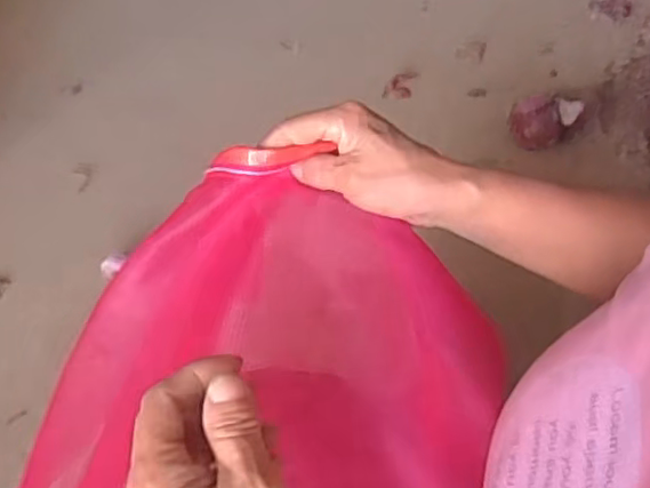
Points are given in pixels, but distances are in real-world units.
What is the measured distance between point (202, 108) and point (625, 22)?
860mm

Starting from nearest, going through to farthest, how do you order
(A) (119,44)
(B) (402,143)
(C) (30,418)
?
(B) (402,143)
(C) (30,418)
(A) (119,44)

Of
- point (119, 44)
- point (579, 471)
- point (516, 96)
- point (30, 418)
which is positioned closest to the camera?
point (579, 471)

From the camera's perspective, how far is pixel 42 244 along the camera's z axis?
1206 millimetres

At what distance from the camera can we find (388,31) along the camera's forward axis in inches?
58.09

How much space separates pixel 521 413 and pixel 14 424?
856mm

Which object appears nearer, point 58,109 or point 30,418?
point 30,418

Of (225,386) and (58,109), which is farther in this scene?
(58,109)

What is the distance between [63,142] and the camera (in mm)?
1376

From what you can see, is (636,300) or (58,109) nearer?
(636,300)

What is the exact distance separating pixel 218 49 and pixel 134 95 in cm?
19.3

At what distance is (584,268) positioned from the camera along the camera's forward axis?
1.560ft

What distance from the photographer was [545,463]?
1.052ft

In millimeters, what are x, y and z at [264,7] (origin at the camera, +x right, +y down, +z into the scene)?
(-125, -500, 1561)

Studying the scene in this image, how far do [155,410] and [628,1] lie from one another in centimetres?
145.9

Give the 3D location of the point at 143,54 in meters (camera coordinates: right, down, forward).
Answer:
(-0.373, -0.392, 1.549)

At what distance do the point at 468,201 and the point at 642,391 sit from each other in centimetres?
19.9

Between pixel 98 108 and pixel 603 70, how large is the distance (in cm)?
97.8

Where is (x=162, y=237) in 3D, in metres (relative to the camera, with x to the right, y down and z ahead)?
(-0.107, -0.004, 0.489)

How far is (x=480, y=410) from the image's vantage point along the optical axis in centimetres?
42.6

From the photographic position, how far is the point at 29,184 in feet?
4.26

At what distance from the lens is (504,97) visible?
136.4cm

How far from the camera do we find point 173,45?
1.54 metres
